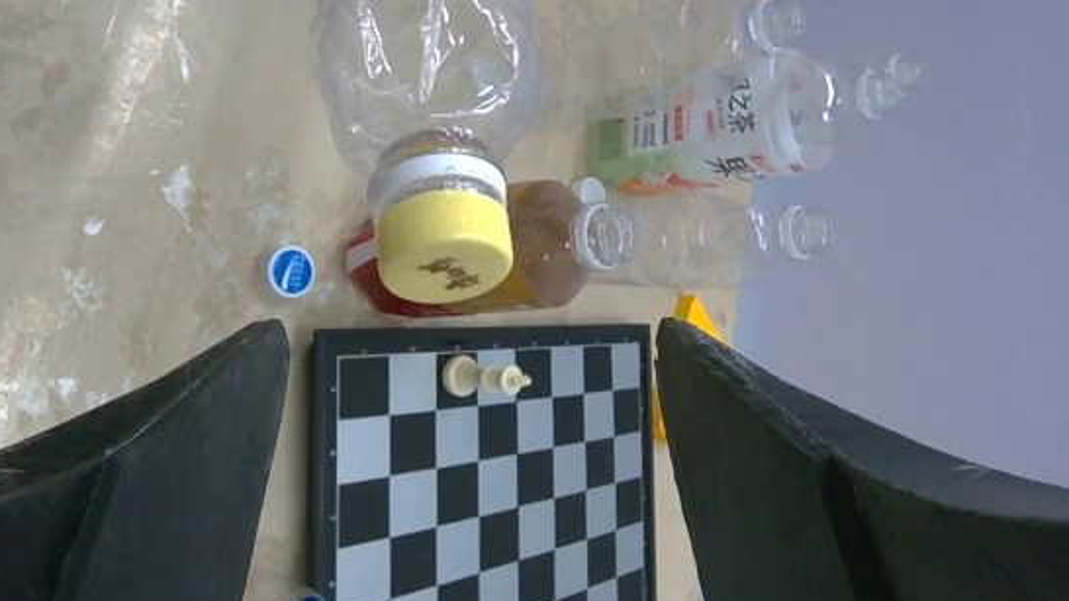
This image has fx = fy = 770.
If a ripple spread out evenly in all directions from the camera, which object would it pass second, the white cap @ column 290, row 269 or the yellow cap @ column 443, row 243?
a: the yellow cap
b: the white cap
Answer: b: the white cap
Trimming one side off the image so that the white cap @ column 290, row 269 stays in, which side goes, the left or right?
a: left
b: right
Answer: b: right
